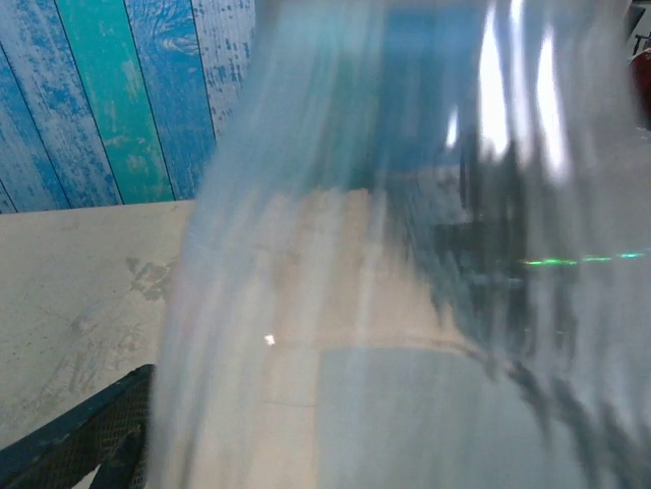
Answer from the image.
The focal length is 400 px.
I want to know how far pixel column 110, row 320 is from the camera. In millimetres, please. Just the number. 365
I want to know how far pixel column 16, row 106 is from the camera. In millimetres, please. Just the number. 539
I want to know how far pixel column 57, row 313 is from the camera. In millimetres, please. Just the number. 374
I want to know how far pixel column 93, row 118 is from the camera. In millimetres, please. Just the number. 560
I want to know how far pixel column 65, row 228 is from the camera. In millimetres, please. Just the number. 511
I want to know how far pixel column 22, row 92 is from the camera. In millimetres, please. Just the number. 531
